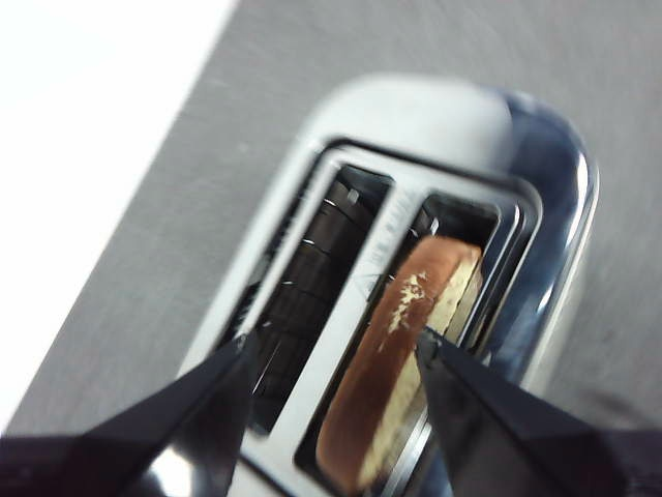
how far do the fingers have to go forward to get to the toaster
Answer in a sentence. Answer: In the pointing direction, the distance still to close between the jaws and the toaster is 12.7 centimeters.
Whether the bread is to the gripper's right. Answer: yes
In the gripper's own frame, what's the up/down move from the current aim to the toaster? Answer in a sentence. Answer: For the arm to point straight at the toaster, its up/down shift in the gripper's own frame is 3.0 centimeters up.
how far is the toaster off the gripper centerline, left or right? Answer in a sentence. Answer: Compared with the fingertips, the toaster sits off to the side by 3.2 centimeters to the right.
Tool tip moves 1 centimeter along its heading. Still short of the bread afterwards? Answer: yes
